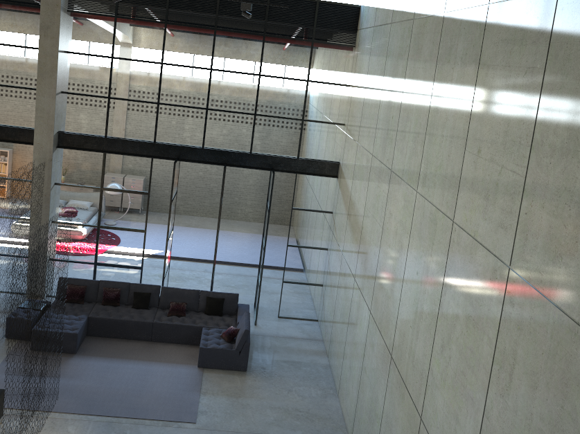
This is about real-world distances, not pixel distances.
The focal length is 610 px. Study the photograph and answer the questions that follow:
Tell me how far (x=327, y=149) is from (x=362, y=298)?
4367mm

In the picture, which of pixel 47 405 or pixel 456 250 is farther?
pixel 47 405

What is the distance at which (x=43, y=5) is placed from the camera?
12045 mm

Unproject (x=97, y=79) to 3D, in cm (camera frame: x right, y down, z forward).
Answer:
(-422, -299, 1298)

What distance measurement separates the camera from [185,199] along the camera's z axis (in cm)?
2189

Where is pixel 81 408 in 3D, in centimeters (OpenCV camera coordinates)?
(-342, 310, 1039)

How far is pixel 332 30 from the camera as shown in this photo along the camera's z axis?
42.8 ft

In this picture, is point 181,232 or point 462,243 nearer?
point 462,243

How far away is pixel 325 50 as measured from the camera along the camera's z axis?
13157 millimetres

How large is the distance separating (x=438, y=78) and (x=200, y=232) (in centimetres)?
1371

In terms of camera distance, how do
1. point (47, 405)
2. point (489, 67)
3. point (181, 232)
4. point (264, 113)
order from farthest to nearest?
point (181, 232), point (264, 113), point (47, 405), point (489, 67)

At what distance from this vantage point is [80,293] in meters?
13.0

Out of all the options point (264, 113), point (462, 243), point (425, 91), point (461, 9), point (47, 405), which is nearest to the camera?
point (462, 243)

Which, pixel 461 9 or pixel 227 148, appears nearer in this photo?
pixel 461 9

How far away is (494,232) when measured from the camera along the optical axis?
5.56 metres

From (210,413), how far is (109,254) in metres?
4.97

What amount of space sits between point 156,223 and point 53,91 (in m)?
8.52

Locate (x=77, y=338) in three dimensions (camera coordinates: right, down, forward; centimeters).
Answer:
(-404, 228, 1192)

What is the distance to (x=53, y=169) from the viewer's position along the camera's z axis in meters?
13.2

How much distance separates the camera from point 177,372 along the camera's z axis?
11.8 meters

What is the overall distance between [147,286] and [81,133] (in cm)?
365

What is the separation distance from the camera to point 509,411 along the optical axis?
16.7ft

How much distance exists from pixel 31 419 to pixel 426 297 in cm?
662
